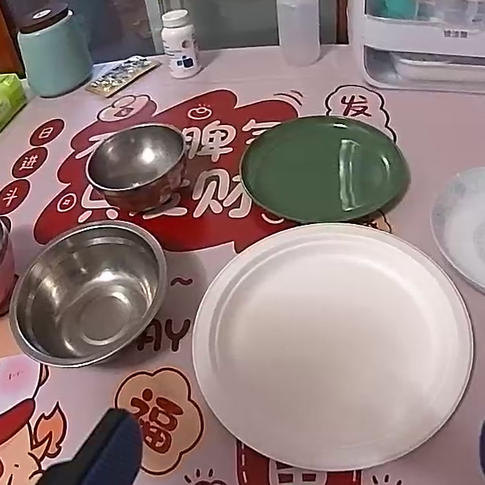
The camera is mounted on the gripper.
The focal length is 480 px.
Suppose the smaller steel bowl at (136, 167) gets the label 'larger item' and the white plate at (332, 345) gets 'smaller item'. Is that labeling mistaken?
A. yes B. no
A.
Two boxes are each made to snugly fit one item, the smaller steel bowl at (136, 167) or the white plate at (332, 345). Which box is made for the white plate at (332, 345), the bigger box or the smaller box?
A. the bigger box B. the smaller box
A.
